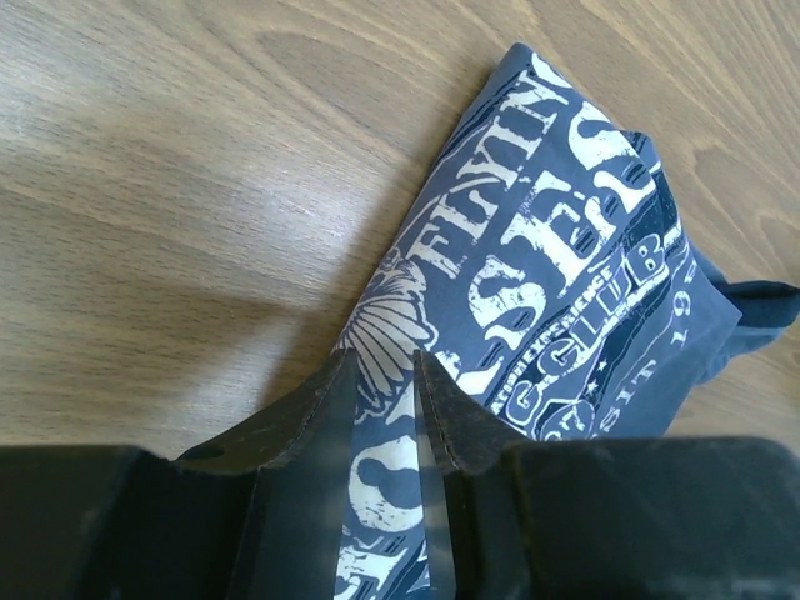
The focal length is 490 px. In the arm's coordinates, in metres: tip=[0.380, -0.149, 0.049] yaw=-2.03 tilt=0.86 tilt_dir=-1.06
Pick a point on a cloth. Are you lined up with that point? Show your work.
Cloth: pixel (543, 268)
Spot straight below the gripper: (375, 355)
Offset right in the picture ≈ 0.062 m
Offset up in the picture ≈ 0.024 m
Picture right, in the arm's axes = (cos(yaw), sin(yaw)) = (cos(-2.03), sin(-2.03)) = (-0.443, -0.896)
Picture up, in the arm's axes = (-sin(yaw), cos(yaw)) = (0.896, -0.443)
Move = offset right × picture right + offset up × picture up = 0.062 × (-0.443, -0.896) + 0.024 × (0.896, -0.443) = (-0.006, -0.066) m
Target = tip + move = (0.380, -0.149) + (-0.006, -0.066) = (0.374, -0.215) m
Distance to move = √((-0.006)² + (-0.066)²) = 0.066 m
Lined up (within 0.02 m)? 0.066 ≥ 0.02, so no
